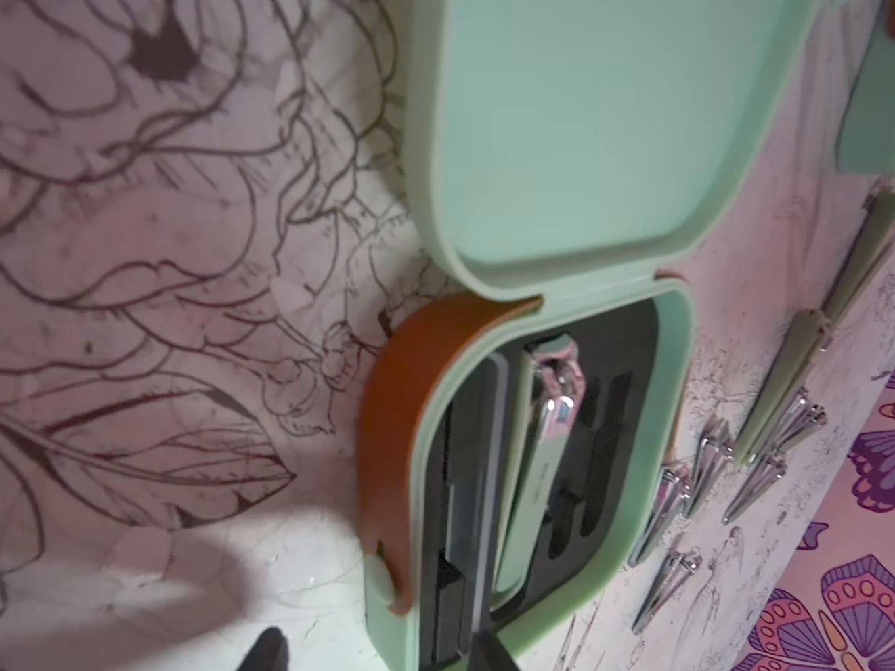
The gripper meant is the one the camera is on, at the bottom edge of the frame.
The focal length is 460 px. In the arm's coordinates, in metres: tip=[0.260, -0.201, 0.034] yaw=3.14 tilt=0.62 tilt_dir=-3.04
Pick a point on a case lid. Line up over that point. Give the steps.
Case lid: pixel (587, 125)
Going straight down, the gripper lands at: (327, 584)
Offset right in the image ~ 0.045 m
Offset up in the image ~ 0.094 m
Image right, in the arm's axes = (cos(yaw), sin(yaw)) = (cos(3.14), sin(3.14)) = (-1.000, 0.002)
Image up, in the arm's axes = (-sin(yaw), cos(yaw)) = (-0.002, -1.000)
Move = offset right * image right + offset up * image up = 0.045 * (-1.000, 0.002) + 0.094 * (-0.002, -1.000) = (-0.045, -0.094) m
New position = tip + move = (0.260, -0.201) + (-0.045, -0.094) = (0.215, -0.295) m
Length of the move = sqrt((-0.045)**2 + (-0.094)**2) = 0.104 m
Already lined up (within 0.02 m)? 0.104 >= 0.02, so no
